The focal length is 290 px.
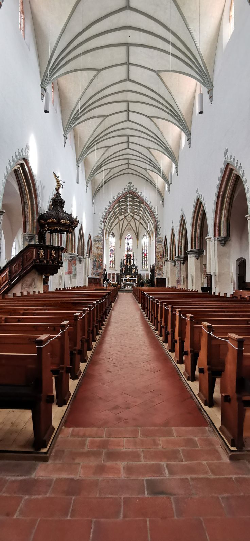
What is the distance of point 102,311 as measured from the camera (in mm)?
8641

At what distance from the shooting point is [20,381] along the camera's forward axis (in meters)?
2.38

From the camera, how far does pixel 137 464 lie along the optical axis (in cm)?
218

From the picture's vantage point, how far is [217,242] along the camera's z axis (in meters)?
12.0

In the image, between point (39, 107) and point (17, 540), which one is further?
point (39, 107)

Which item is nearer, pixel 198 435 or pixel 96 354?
pixel 198 435

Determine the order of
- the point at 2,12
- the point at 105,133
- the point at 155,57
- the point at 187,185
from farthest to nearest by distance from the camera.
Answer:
the point at 105,133, the point at 187,185, the point at 155,57, the point at 2,12

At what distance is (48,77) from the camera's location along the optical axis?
1184cm

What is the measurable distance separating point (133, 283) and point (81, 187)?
18337 millimetres

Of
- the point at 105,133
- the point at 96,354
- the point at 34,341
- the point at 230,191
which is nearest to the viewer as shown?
the point at 34,341

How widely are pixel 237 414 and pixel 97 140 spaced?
71.5 ft

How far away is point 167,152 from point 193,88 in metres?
5.42

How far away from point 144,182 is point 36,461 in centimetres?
3000

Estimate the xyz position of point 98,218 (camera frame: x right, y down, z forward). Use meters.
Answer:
(-2.66, -5.19, 29.12)

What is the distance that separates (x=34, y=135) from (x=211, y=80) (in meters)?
7.51

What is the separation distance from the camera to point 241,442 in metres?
2.29

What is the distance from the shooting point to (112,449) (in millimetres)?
2359

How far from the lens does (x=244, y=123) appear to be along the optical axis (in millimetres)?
8859

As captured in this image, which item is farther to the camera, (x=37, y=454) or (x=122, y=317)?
(x=122, y=317)

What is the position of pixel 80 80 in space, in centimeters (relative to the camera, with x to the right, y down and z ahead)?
(-222, -950, 1458)

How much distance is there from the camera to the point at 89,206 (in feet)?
87.4

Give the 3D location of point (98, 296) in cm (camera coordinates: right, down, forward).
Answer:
(-83, 83, 915)

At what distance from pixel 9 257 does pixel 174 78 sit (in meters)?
14.4
